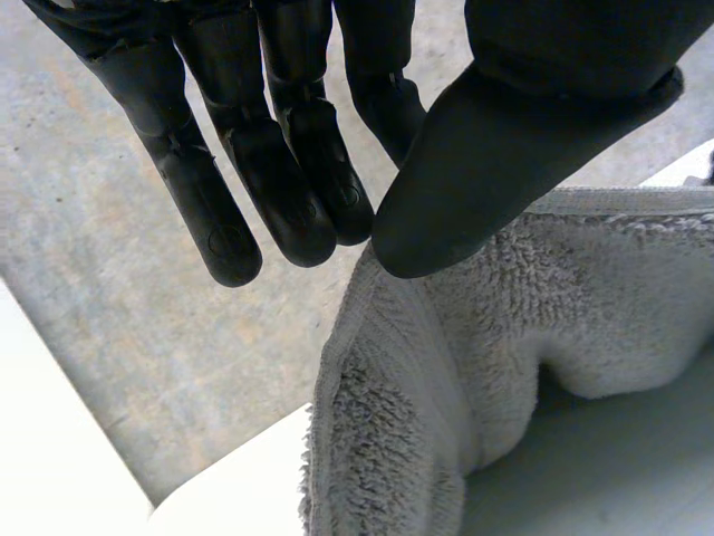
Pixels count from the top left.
Work out how far the point at (x=206, y=329) is from the camera's viewpoint. (Unit: millimeters)
Answer: 692 mm
How far into the scene is the point at (x=112, y=399), counting from the camera in millimeters?
Answer: 664 mm
What's the range from the camera to the point at (x=8, y=398) in millimeters?
Answer: 519 mm
I want to know how far the point at (x=112, y=399) is from the point at (x=16, y=294). (Unit: millimeters)
Answer: 208 mm
distance camera the point at (x=305, y=383)
(Unit: millimeters)
Answer: 719 mm
